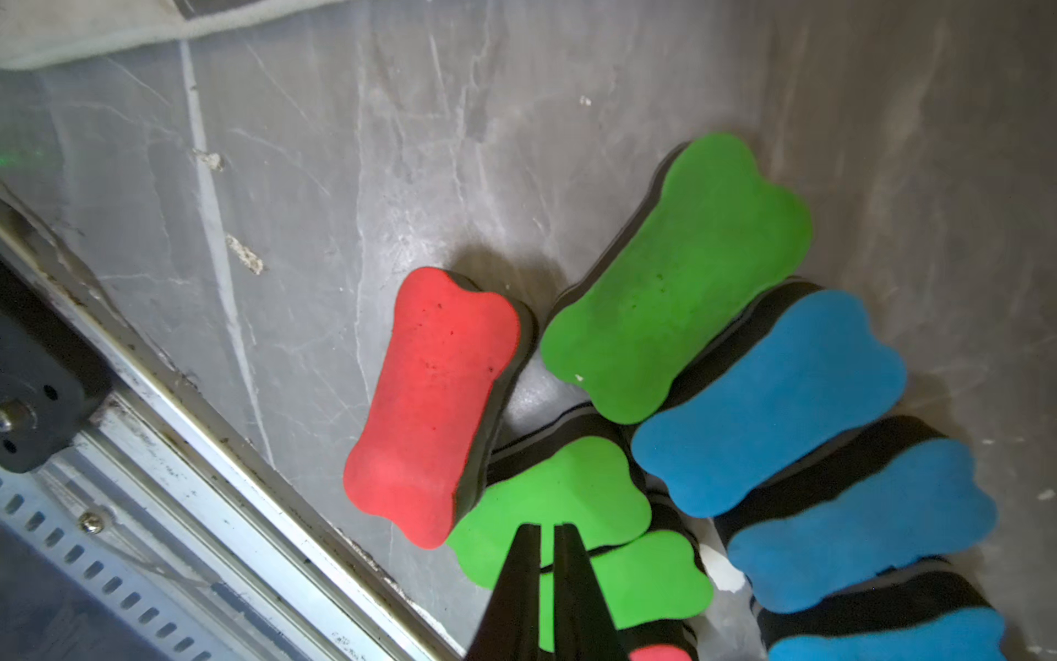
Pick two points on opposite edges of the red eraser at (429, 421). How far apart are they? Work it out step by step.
Real size ~ 7.1 cm
Edge pixels: (394, 523), (476, 287)
Size in pixels = sqrt((476 - 394)**2 + (523 - 287)**2) = 250 px
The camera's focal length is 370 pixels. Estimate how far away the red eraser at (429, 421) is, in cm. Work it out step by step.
Depth = focal length * real size / size in pixels = 370 * 7.1 / 250 = 10.5 cm
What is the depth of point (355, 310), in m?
0.129
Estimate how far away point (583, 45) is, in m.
0.099
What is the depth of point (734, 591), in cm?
15.0
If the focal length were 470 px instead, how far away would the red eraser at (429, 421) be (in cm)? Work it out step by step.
Depth = focal length * real size / size in pixels = 470 * 7.1 / 250 = 13.3 cm
